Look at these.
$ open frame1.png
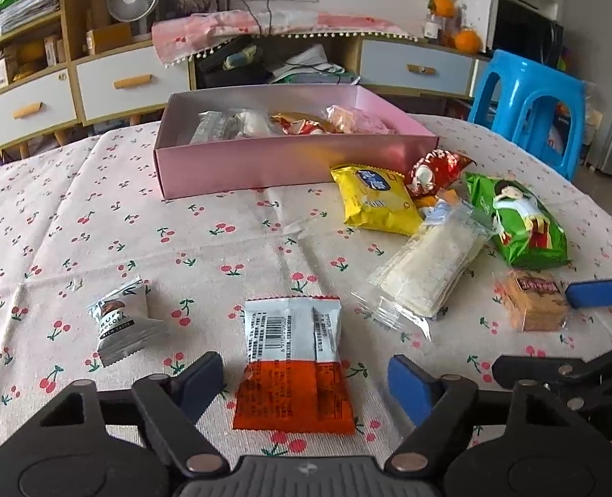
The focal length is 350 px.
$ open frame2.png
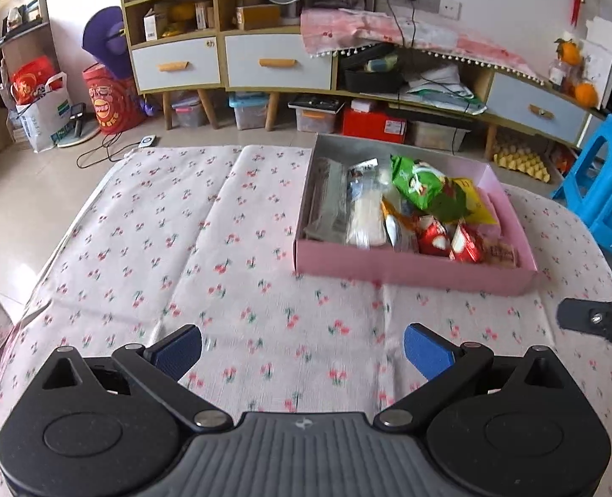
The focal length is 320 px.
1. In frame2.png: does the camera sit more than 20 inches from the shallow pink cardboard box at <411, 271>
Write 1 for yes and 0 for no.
0
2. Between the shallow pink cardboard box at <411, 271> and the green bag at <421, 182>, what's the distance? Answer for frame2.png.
3.7 inches
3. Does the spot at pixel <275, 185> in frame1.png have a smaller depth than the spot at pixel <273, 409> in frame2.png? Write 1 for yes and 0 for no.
0
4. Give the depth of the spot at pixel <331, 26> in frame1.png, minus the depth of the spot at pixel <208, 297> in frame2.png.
26.5 inches
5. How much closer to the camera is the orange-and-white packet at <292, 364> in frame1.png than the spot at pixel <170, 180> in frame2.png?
10.0 inches
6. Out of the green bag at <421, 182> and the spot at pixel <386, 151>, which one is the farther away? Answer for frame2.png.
the spot at pixel <386, 151>
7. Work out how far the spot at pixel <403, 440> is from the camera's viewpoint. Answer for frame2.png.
2.1 inches
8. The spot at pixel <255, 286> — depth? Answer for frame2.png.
11.4 inches
